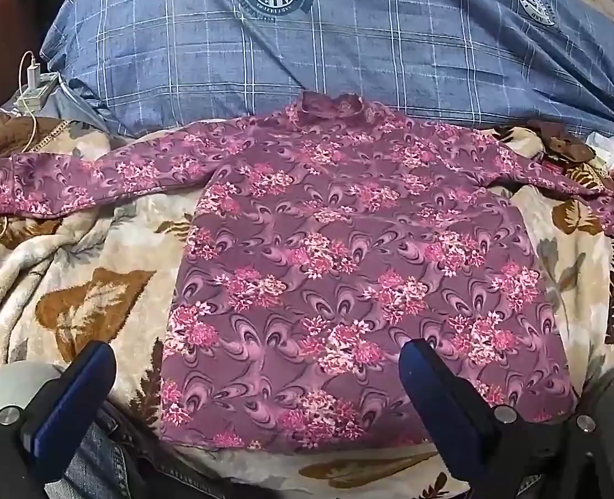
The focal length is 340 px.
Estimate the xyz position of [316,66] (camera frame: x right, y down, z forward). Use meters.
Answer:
(0.027, -0.336, 0.566)

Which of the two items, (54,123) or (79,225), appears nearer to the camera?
(79,225)

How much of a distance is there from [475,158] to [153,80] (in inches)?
24.44

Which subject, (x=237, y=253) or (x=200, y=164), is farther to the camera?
(x=200, y=164)

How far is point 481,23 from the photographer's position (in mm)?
511

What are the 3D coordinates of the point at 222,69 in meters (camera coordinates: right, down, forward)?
(-0.149, -0.341, 0.563)

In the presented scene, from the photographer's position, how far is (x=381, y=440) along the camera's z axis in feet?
0.85

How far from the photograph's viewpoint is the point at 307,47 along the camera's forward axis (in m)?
0.55

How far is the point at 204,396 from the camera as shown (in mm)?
254

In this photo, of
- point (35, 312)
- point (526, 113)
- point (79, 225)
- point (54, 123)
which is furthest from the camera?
point (526, 113)

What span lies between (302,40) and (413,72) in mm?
219

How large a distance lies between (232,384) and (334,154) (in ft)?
1.24

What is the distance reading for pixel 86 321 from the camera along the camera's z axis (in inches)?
11.23

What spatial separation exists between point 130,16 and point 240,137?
0.38 metres

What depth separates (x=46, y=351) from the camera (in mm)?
258

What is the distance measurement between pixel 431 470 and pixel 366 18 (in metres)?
0.72

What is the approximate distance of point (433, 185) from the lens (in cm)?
46.1

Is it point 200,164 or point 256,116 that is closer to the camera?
point 200,164

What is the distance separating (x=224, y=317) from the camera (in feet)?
0.97

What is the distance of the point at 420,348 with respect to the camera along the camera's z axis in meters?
0.10

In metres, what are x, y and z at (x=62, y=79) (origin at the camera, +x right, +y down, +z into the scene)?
(-0.539, -0.392, 0.549)

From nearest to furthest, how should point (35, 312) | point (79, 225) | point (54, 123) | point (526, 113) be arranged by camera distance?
point (35, 312)
point (79, 225)
point (54, 123)
point (526, 113)

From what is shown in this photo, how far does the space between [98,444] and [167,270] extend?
7.97 inches
